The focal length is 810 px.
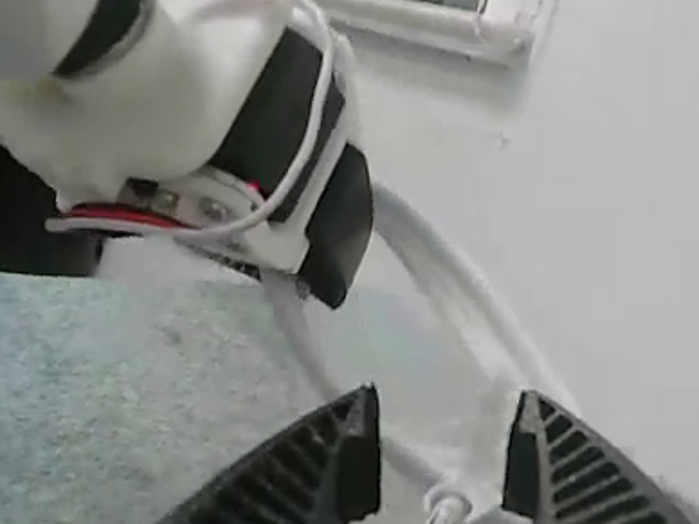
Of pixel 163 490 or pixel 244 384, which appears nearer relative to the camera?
pixel 163 490

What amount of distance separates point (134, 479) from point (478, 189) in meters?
0.346

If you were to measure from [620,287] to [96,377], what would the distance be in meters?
0.324

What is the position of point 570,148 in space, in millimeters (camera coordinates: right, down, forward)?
(156, -80, 560)

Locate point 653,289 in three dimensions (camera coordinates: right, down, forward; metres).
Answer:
(0.193, 0.018, 0.501)

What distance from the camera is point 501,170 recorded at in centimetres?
61.1

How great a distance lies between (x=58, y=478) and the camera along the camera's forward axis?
38.1cm

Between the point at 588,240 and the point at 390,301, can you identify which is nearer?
the point at 588,240

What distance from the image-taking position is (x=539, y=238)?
1.893ft

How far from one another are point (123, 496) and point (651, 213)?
0.346 m

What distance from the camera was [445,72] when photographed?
0.667 meters

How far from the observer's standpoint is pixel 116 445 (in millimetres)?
416

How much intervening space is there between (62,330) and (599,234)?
0.346 m

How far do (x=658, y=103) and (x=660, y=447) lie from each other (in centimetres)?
22.0

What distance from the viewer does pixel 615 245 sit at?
526 millimetres

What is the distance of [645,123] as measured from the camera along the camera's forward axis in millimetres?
512

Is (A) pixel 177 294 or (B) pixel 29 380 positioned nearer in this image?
(B) pixel 29 380

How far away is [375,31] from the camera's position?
2.413ft

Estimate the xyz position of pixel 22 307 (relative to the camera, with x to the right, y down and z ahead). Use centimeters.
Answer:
(-20.1, 2.8, 53.6)

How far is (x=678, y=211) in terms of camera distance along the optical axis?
489 mm

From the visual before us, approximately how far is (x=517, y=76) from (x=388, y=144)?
6.14 inches

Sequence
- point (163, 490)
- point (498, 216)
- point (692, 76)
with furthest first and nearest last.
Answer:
point (498, 216)
point (692, 76)
point (163, 490)

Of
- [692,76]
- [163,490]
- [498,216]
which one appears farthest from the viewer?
[498,216]
